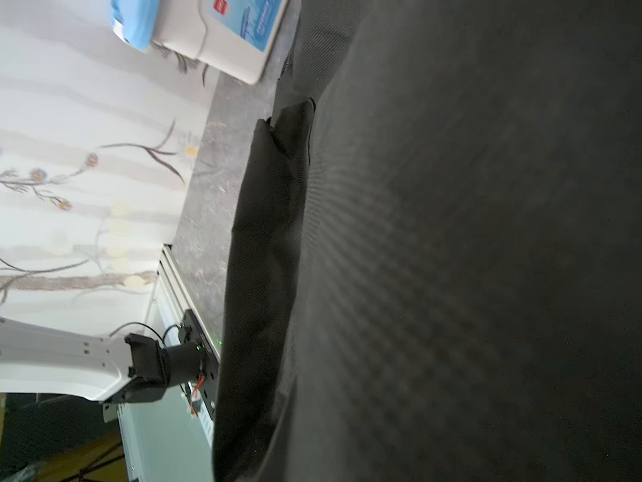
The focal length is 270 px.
Operator: how far pixel (100, 46) from pixel (231, 38)
Report lengths in cm. Use a full sentence.
Robot: Pixel (100, 46) and pixel (231, 38) are 27.2 cm apart.
Operator: Estimate depth: pixel (7, 46). Report lengths in cm. Use a full sentence.
Robot: The depth of pixel (7, 46) is 39.7 cm.
Operator: Checking: how far is pixel (231, 38) from my camera right now in cm? Use a full sentence.
Robot: The distance from the camera to pixel (231, 38) is 38.1 cm.
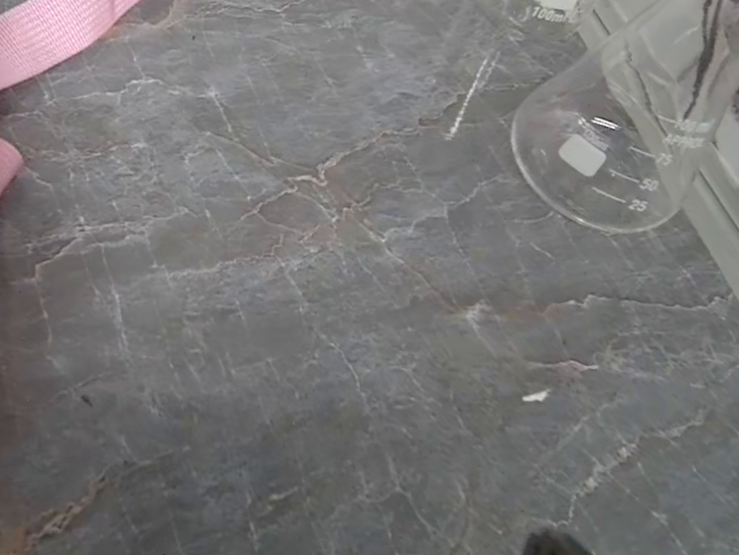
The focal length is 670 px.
Operator: how far pixel (216, 527) from pixel (468, 57)
Report lengths in cm. Use a full sentence.
Robot: Pixel (216, 527) and pixel (468, 57) are 21.6 cm apart.
Operator: Estimate depth: pixel (60, 71). Report lengths in cm. Use a full sentence.
Robot: The depth of pixel (60, 71) is 23.1 cm.
Operator: Checking: how far is pixel (453, 92) from my camera right now in cm? Use a full sentence.
Robot: The distance from the camera to pixel (453, 92) is 29.2 cm.
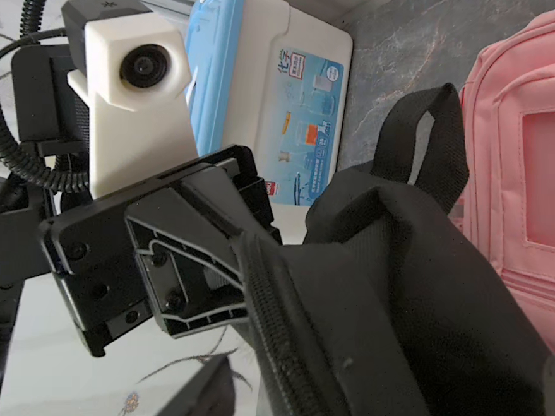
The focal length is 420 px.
Operator: how far pixel (509, 29) from pixel (493, 95)
Report lengths in cm. Use a full sentence.
Robot: Pixel (509, 29) and pixel (493, 95) are 11.3 cm apart.
Operator: Estimate depth: pixel (127, 252). Report lengths in cm. Use a full sentence.
Robot: The depth of pixel (127, 252) is 21.1 cm.
Operator: Checking: how far is pixel (509, 29) from my camera right now in cm? Use a full sentence.
Robot: The distance from the camera to pixel (509, 29) is 31.6 cm.
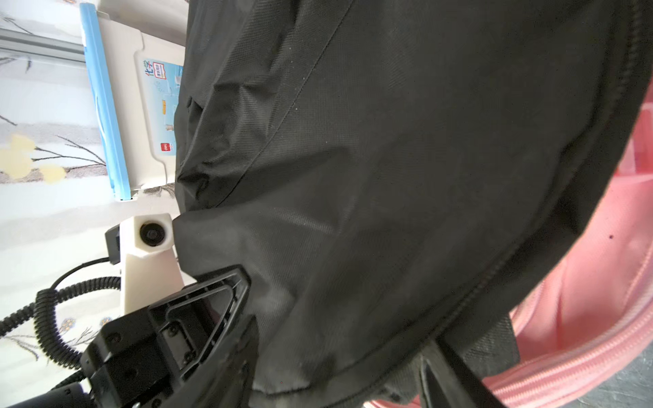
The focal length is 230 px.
Operator: how far pixel (104, 94) from pixel (243, 288)
Report lengths in cm. Use a full sentence.
Robot: Pixel (104, 94) and pixel (243, 288) are 51.1 cm apart.
Operator: Estimate depth: pixel (98, 160). Report lengths in cm. Use a full sentence.
Robot: The depth of pixel (98, 160) is 59.9 cm.
Operator: Checking: how far is pixel (112, 369) from my camera right now in cm? Use a full sentence.
Robot: The distance from the camera to pixel (112, 369) is 14.5 cm.
